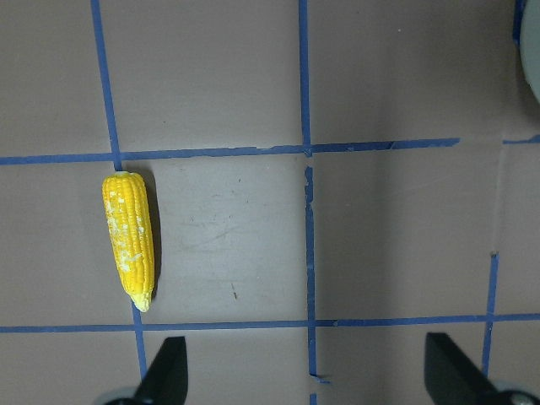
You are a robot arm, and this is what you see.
Report the horizontal and vertical correction that brings the gripper in line with the corn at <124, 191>. Answer in centimetres.
18.3 to the left and 3.9 up
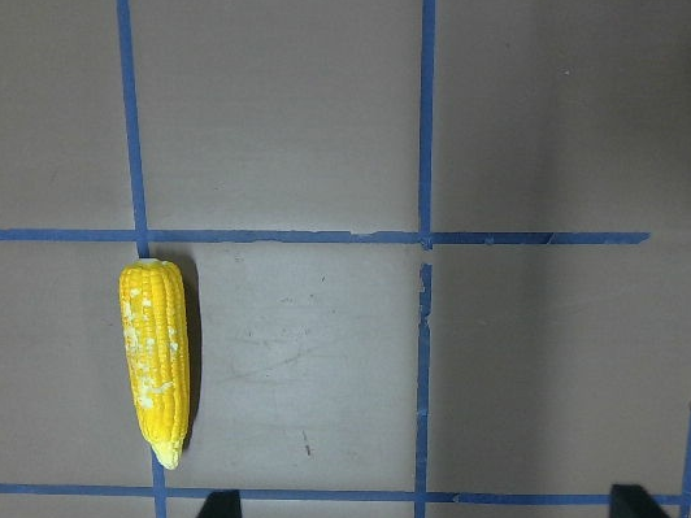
Report the horizontal and vertical correction that brings the gripper in line with the corn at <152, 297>. Answer in centimetres.
18.4 to the left and 1.4 up
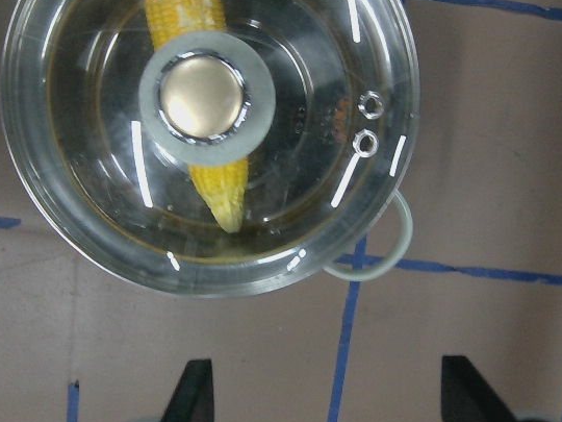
Report the horizontal and vertical correction that brings the gripper in line with the corn at <186, 6>. Answer in centimetres.
7.7 to the left and 16.4 up
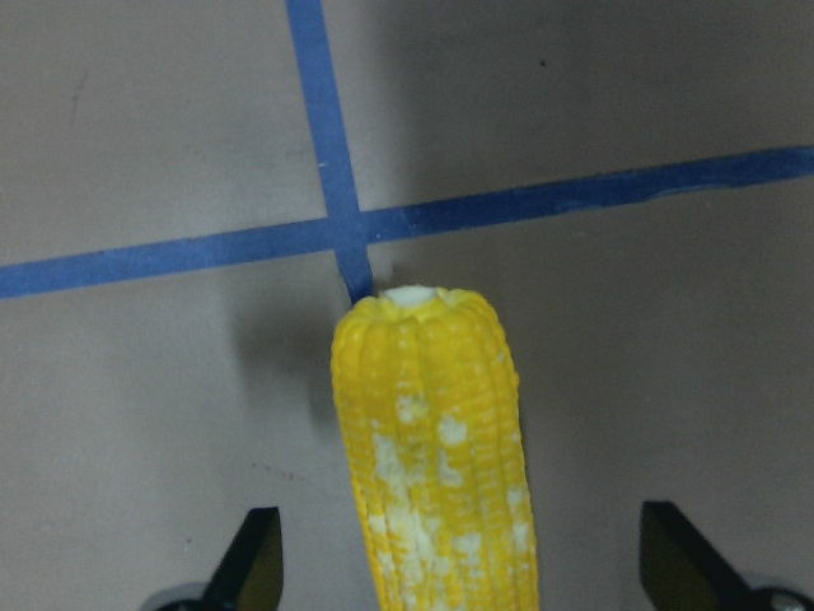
Report the horizontal and vertical correction that brings the gripper in line with the corn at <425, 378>. Answer in centimetres.
0.9 to the left and 4.3 up
